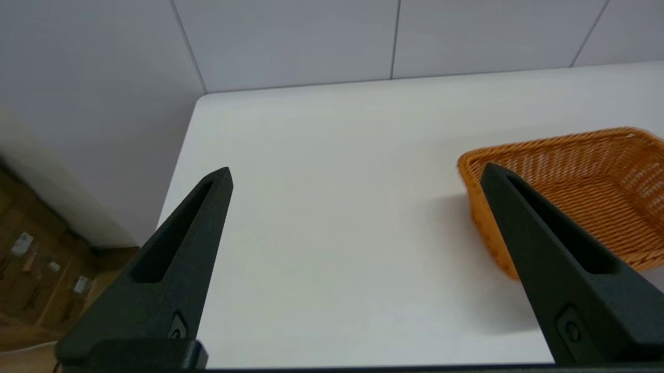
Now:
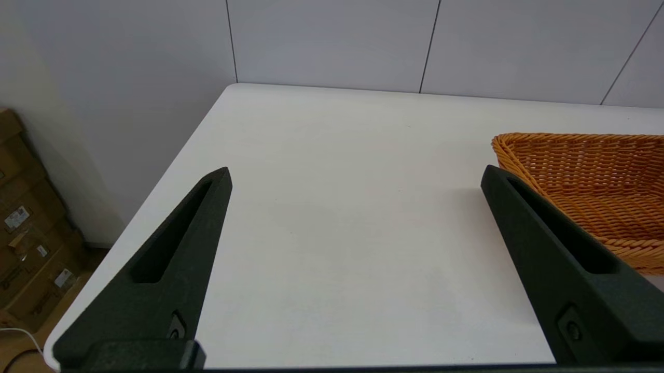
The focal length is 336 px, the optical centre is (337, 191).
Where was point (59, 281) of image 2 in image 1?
[78, 287]
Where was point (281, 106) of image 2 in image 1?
[255, 120]
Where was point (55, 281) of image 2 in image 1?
[74, 289]
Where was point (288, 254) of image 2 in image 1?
[283, 297]
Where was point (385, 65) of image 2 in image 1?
[353, 56]
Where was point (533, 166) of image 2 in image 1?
hidden
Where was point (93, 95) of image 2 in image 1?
[62, 122]
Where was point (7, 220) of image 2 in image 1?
[14, 249]
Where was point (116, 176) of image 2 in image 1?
[106, 190]
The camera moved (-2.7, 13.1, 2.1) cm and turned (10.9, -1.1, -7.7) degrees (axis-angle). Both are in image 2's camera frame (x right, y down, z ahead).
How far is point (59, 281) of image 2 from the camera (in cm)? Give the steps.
Same point in image 1: (78, 287)
Lens distortion: small
Corrected for the turn = (78, 287) rotated by (-10.9, 1.1, 7.7) degrees = (56, 320)
Shift in y = 320 - 281 = 39 px
Pixels from centre = 320 - 191 = 129 px
Depth = (focal length * move down - pixels from centre * move ahead) / shift = (336 * 13.1 - 129 * 2.1) / 39 = (4401.6 - 270.9) / 39 = 4130.7 / 39 = 105.9 cm
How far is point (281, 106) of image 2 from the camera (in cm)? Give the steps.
Same point in image 1: (255, 120)
Lens distortion: small
Corrected for the turn = (255, 120) rotated by (-10.9, 1.1, 7.7) degrees = (269, 175)
Shift in y = 175 - 106 = 69 px
Pixels from centre = 175 - 191 = -16 px
Depth = (focal length * move down - pixels from centre * move ahead) / shift = (336 * 13.1 - (-16) * 2.1) / 69 = (4401.6 - (-33.6)) / 69 = 4435.2 / 69 = 64.3 cm
